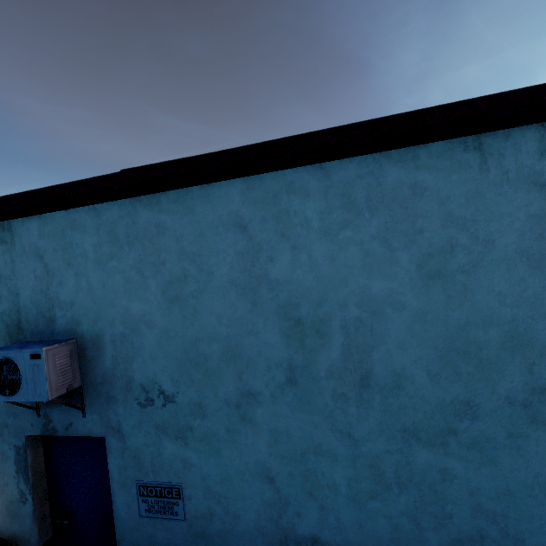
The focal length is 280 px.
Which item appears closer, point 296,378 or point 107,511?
point 296,378

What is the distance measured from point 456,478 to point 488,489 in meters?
0.25

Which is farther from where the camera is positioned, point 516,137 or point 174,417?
point 174,417

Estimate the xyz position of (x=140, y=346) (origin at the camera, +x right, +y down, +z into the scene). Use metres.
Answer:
(-1.44, 0.80, 3.01)

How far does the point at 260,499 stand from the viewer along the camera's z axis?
9.09 feet

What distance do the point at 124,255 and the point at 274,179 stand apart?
1.82 meters

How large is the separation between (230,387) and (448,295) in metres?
2.21

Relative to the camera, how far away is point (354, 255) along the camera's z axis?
2518 millimetres

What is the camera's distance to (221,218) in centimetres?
278

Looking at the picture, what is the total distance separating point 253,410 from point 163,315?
135 cm

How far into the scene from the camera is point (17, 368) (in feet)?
9.71

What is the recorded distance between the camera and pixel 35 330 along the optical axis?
3.31 m

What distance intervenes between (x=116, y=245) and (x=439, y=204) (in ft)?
10.6

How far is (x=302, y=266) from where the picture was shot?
2.62 meters

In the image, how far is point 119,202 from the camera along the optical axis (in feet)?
9.90

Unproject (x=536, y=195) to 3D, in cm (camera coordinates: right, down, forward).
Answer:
(211, -63, 221)

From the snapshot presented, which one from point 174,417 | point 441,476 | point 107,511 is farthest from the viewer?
point 107,511

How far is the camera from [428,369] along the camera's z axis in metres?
2.41

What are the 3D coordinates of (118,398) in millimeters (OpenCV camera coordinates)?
(-1711, 1394, 3088)

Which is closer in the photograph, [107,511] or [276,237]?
[276,237]

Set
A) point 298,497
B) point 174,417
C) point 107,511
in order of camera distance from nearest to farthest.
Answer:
point 298,497 → point 174,417 → point 107,511

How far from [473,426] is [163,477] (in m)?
3.11

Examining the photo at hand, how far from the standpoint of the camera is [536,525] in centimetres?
227
